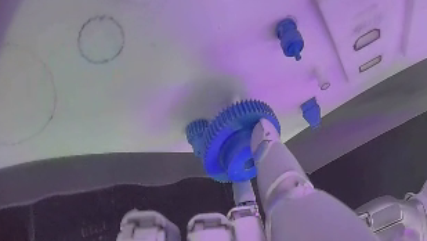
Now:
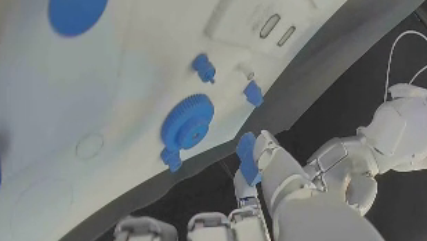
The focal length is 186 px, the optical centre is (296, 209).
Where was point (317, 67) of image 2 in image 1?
[366, 117]
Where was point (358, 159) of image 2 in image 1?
[411, 228]
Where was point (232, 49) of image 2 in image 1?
[320, 41]
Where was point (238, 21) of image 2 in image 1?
[348, 7]
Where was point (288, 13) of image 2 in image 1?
[385, 37]
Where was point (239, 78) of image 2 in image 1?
[308, 84]
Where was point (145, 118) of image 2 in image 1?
[192, 59]
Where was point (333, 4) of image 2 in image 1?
[415, 55]
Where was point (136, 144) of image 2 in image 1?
[165, 90]
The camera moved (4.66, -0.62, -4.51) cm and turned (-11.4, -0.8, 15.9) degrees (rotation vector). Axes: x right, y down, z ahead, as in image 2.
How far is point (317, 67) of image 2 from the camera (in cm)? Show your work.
Match in image 1: (366, 117)
Lens distortion: too large to triangulate
Depth: about 34.8 cm
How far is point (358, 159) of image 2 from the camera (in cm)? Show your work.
Match in image 1: (411, 228)
Lens distortion: too large to triangulate
Depth: about 23.1 cm
